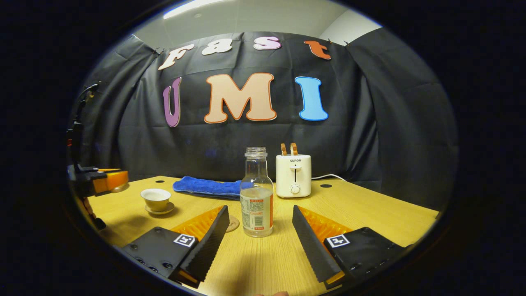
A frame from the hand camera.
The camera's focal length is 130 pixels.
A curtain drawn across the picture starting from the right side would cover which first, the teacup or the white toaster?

the white toaster

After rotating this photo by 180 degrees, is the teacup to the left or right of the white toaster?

right

